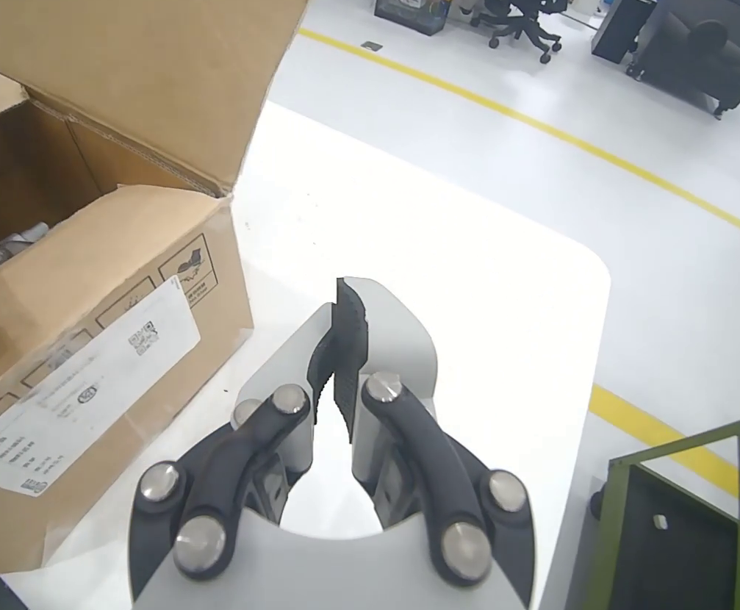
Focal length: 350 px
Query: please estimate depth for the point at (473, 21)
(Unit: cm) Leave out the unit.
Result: 255.5
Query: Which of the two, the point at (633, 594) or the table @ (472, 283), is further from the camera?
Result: point at (633, 594)
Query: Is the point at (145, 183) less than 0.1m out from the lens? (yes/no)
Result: no
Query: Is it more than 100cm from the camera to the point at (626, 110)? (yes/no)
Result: yes
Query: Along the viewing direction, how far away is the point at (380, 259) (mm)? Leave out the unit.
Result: 404
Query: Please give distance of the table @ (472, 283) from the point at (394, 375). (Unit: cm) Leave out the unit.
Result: 33.5
